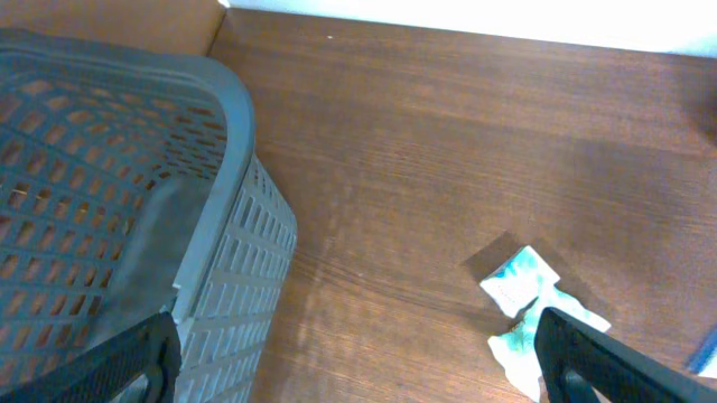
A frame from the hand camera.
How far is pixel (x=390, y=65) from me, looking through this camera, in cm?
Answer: Roughly 57 centimeters from the viewpoint.
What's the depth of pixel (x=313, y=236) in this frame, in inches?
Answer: The camera is 20 inches from pixel (x=313, y=236).
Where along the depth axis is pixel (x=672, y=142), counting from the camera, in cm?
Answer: It's 47 centimeters away.
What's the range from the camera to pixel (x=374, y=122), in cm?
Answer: It's 54 centimeters away.
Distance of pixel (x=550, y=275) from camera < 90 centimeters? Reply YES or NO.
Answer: YES
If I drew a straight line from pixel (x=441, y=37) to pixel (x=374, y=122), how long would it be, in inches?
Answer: About 7 inches.
